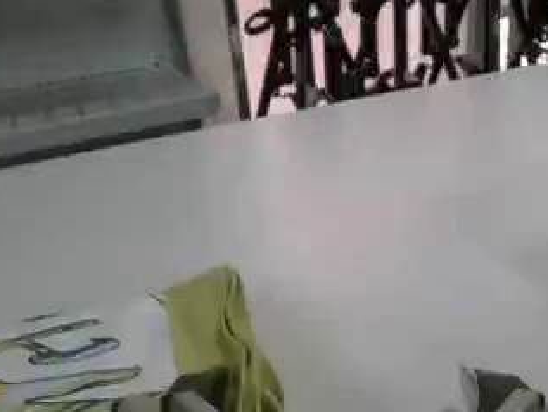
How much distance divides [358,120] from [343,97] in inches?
23.51

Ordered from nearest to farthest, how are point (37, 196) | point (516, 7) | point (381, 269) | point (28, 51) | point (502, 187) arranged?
1. point (381, 269)
2. point (502, 187)
3. point (37, 196)
4. point (28, 51)
5. point (516, 7)

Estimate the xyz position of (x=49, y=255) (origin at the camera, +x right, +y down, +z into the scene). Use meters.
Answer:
(-0.149, 0.033, 0.388)

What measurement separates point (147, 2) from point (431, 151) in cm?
101.8

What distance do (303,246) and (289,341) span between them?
0.321 feet

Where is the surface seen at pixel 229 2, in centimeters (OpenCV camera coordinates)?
(-7.0, -32.5, 94.4)

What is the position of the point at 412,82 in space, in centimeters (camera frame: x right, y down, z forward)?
(34.1, -30.1, 139.7)

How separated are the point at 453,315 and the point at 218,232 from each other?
177 mm

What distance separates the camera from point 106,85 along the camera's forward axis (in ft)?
4.067

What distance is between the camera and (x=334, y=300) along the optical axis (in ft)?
0.979

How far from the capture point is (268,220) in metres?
0.400

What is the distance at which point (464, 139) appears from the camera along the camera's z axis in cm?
51.7

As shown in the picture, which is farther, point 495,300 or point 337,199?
point 337,199

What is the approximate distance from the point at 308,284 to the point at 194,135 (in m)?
0.338

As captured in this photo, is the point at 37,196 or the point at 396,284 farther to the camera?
the point at 37,196

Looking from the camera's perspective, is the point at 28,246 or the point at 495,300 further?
the point at 28,246

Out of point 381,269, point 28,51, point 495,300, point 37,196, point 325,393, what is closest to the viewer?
point 325,393

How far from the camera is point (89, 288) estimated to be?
13.42 inches

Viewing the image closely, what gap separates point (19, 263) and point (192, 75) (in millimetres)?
1059

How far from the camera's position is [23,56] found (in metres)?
1.274

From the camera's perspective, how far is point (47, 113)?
1.087m

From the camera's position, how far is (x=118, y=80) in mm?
1262

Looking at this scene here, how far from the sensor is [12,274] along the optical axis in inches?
14.57
